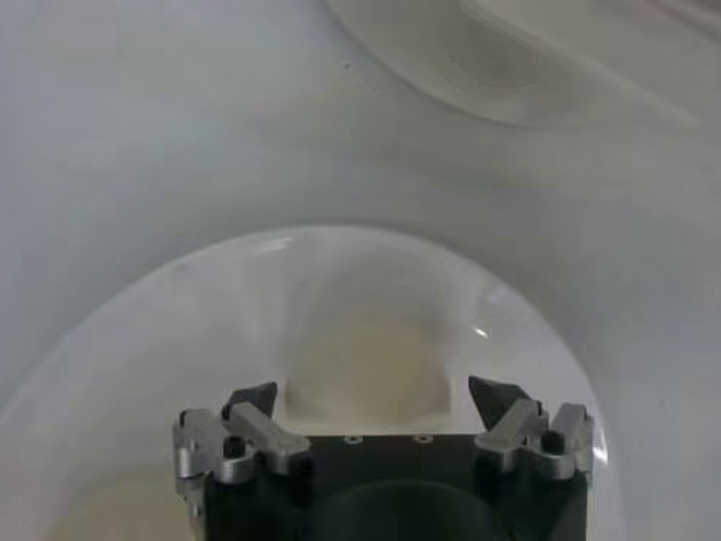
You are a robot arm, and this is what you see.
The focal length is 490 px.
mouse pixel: can't see any mouse
range to the spot at pixel [508, 90]: 0.261 metres
baozi position in the image: [364, 368]
